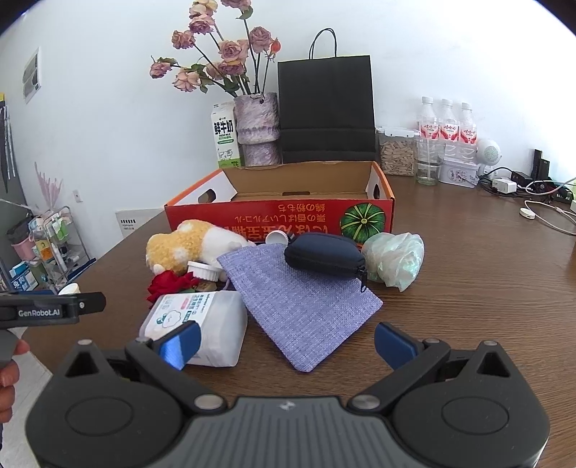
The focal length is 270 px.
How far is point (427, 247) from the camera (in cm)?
34.2
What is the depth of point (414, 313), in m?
0.243
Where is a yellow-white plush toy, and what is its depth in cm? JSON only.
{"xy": [197, 241], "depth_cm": 31.9}
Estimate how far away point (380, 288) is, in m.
0.281
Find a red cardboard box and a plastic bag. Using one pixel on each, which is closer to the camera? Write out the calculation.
Red cardboard box: at (234, 208), depth ≈ 35.6 cm
Plastic bag: at (392, 257), depth ≈ 25.2 cm
Compare the depths: 25.2 < 35.6
Closer to the camera: plastic bag
